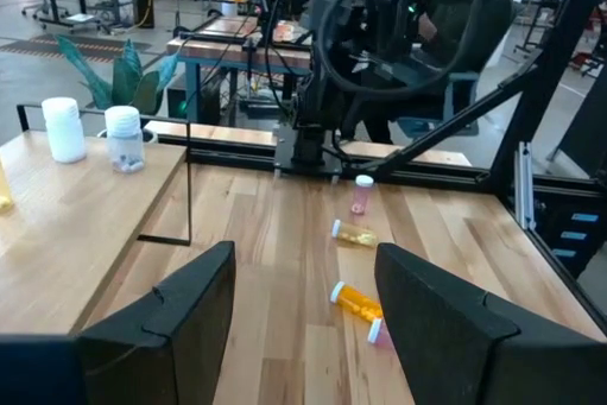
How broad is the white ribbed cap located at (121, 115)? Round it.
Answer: About 3 cm across.
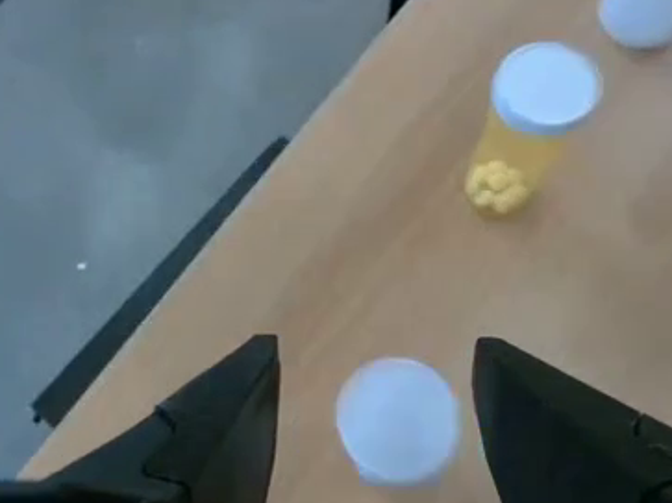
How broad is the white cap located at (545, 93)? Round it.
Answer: About 3 cm across.
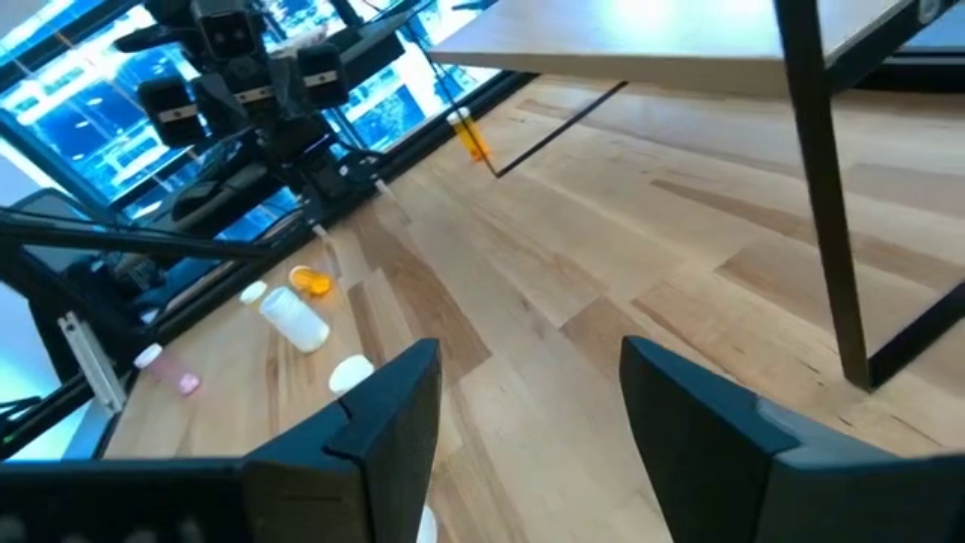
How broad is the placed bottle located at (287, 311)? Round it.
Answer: About 3 cm across.
